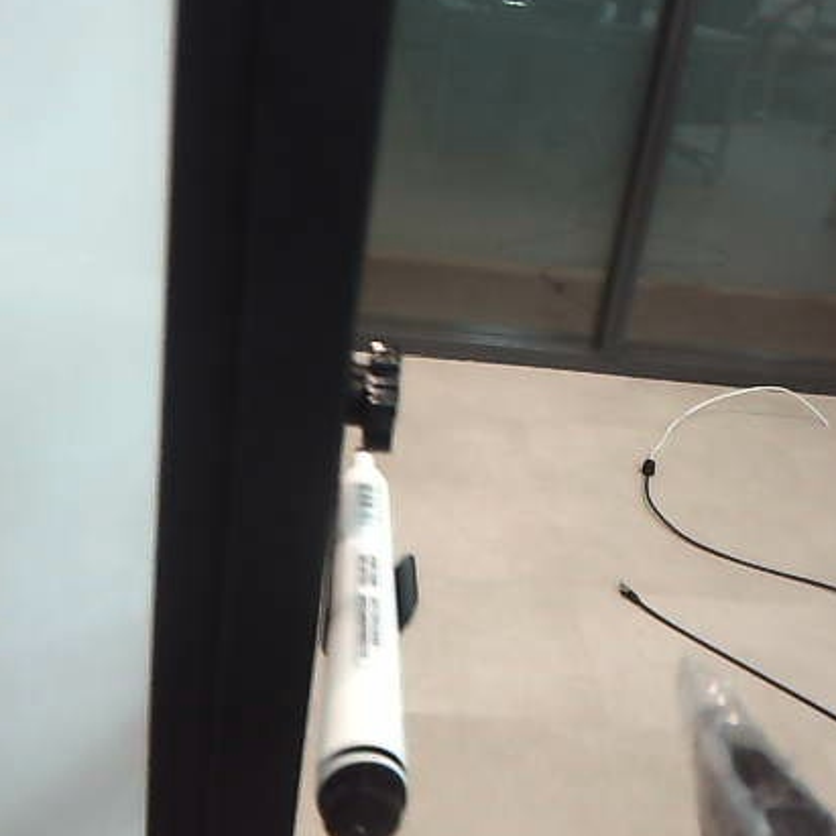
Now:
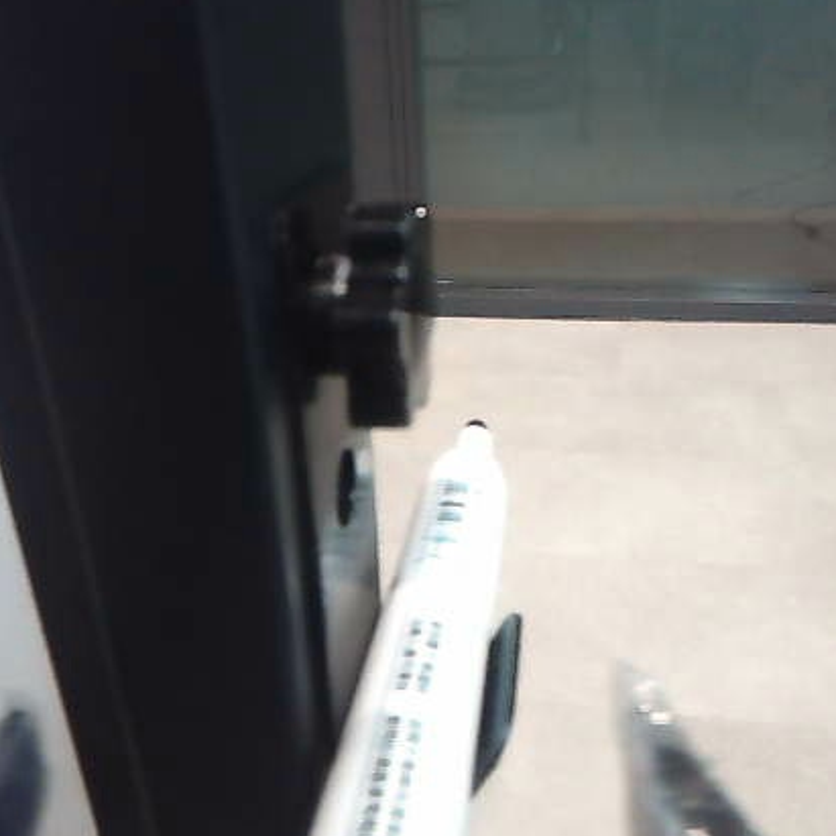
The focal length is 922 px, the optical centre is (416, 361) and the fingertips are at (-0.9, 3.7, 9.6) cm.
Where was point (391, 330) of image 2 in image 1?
[391, 411]
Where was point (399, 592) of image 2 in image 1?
[346, 542]
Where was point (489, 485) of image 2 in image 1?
[382, 487]
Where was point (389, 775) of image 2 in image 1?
[367, 618]
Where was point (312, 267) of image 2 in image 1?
[353, 373]
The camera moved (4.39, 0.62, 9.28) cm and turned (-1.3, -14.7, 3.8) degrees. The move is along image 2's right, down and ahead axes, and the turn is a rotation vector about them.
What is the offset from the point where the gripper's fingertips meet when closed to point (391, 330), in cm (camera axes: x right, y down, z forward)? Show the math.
Match in image 1: (391, 411)
Lens distortion: small
With the camera's turn undone = (391, 411) rotated by (1.3, 14.7, -3.8) degrees = (634, 385)
Disparity in x = 634 - 391 = 243 px
Pixels from centre = 634 - 416 = 218 px
Depth = (focal length · move right - pixels from centre · move ahead) / disparity = (922 · 4.39 - 218 · 9.28) / 243 = (4047.58 - 2023.04) / 243 = 2024.54 / 243 = 8.3 cm
Right of the camera = (x - centre x) · depth / focal length = (391 - 416) · 8.3 / 922 = -0.2 cm
Down from the camera = (y - centre y) · depth / focal length = (330 - 361) · 8.3 / 922 = -0.3 cm
From the fingertips = (right, down, depth) - fingertips = (-0.2, -0.3, 8.3) - (-0.9, 3.7, 9.6) = (0.7, -4.0, -1.3) cm
Between the fingers? no
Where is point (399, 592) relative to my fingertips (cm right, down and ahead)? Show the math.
Match in image 1: (346, 542)
Lens distortion: small
With the camera's turn undone = (346, 542) rotated by (1.3, 14.7, -3.8) degrees = (596, 519)
Disparity in x = 596 - 399 = 197 px
Pixels from centre = 596 - 416 = 180 px
Depth = (focal length · move right - pixels from centre · move ahead) / disparity = (922 · 4.39 - 180 · 9.28) / 197 = (4047.58 - 1670.4) / 197 = 2377.18 / 197 = 12.1 cm
Right of the camera = (x - centre x) · depth / focal length = (399 - 416) · 12.1 / 922 = -0.2 cm
Down from the camera = (y - centre y) · depth / focal length = (592 - 361) · 12.1 / 922 = 3.0 cm
From the fingertips = (right, down, depth) - fingertips = (-0.2, 3.0, 12.1) - (-0.9, 3.7, 9.6) = (0.7, -0.7, 2.5) cm
Between the fingers? no
